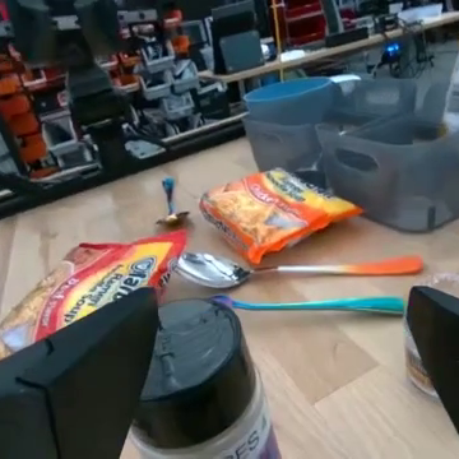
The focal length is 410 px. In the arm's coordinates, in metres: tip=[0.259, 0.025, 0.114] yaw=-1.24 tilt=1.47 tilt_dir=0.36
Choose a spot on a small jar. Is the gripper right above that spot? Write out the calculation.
Small jar: at (457, 281)
Where the gripper would land: below the picture
Error right in the picture ≈ 0.078 m
Error up in the picture ≈ 0.080 m
Picture right, in the arm's axes = (cos(yaw), sin(yaw)) = (cos(-1.24), sin(-1.24)) = (0.325, -0.946)
Picture up, in the arm's axes = (-sin(yaw), cos(yaw)) = (0.946, 0.325)
Move = error right × picture right + error up × picture up = 0.078 × (0.325, -0.946) + 0.080 × (0.946, 0.325) = (0.101, -0.048) m
Target = tip + move = (0.259, 0.025) + (0.101, -0.048) = (0.360, -0.023) m
Length of the move = √(0.101² + (-0.048)²) = 0.112 m
Lined up (within 0.02 m)? 0.112 ≥ 0.02, so no
